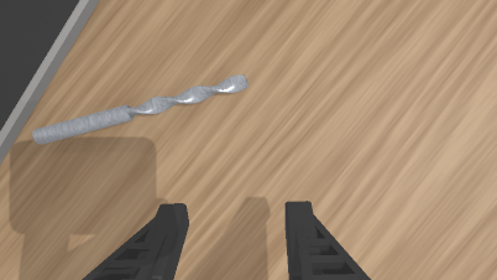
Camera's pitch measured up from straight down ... 8 deg
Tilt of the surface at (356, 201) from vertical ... 90 deg
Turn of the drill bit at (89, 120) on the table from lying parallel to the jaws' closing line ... 14 deg
